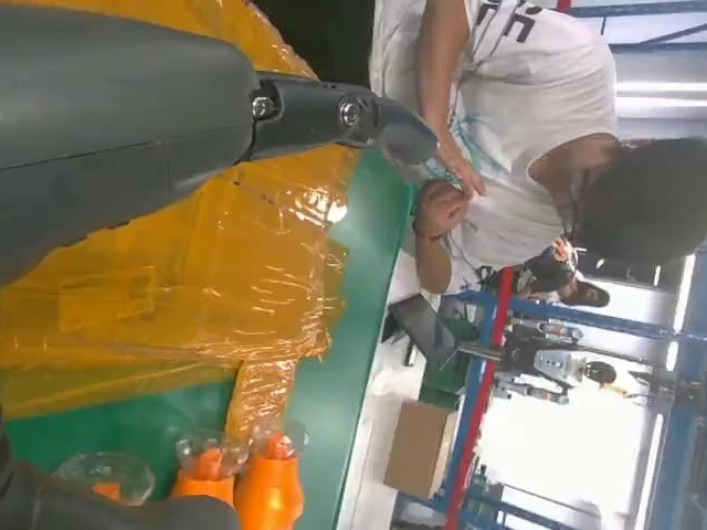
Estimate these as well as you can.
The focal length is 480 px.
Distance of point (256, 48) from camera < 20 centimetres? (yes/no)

no

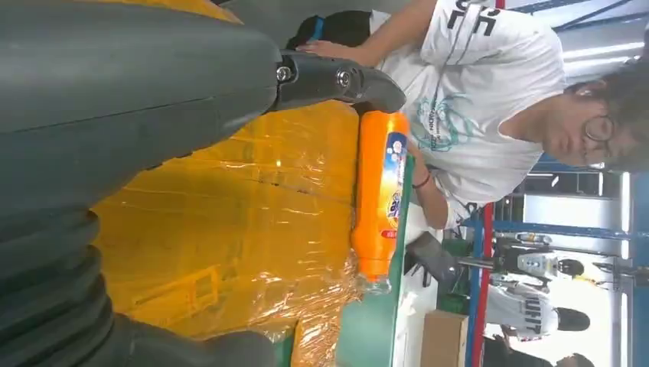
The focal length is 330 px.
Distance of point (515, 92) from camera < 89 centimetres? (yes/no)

yes

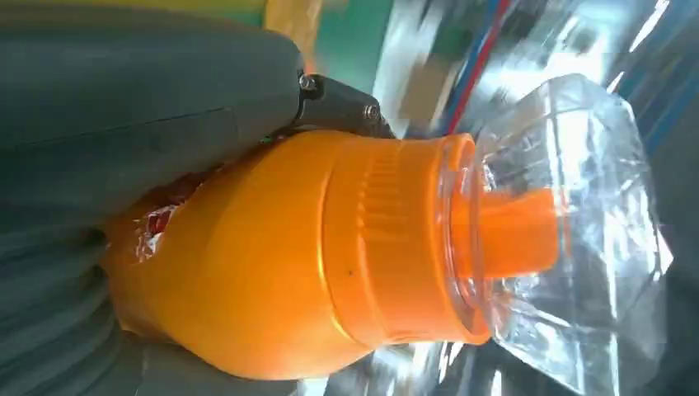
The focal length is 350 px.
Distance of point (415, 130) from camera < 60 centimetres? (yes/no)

no

